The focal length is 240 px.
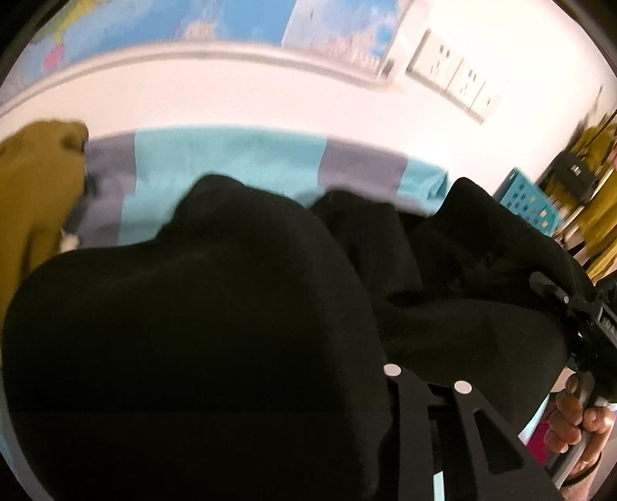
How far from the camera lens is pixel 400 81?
0.912 ft

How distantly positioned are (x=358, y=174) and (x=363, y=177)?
0.046 ft

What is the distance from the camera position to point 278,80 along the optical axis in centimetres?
24.5

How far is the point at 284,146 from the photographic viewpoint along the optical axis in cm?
31.1

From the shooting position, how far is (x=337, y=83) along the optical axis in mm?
267

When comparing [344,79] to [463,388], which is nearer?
[463,388]

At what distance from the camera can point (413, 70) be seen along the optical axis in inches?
10.33

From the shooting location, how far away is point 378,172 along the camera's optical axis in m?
0.39

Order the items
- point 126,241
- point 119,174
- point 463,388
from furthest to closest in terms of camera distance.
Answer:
point 119,174 > point 126,241 > point 463,388

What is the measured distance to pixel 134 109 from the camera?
0.655 ft

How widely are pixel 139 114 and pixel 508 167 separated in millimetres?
899

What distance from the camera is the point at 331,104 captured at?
0.29m

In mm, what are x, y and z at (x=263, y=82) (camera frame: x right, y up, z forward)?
(-55, 208, 242)

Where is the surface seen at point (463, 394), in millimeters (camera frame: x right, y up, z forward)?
(53, -48, 59)

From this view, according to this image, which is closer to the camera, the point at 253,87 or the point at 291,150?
the point at 253,87

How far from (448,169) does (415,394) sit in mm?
555

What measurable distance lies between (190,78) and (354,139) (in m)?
0.26

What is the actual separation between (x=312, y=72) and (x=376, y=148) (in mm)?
171

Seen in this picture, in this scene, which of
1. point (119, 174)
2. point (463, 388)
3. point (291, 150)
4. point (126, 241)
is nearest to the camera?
point (463, 388)

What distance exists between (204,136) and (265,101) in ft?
0.29

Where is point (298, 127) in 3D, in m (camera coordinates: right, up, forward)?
(-0.015, 0.173, 0.309)

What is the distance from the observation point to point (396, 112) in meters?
0.33

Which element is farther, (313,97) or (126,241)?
(313,97)
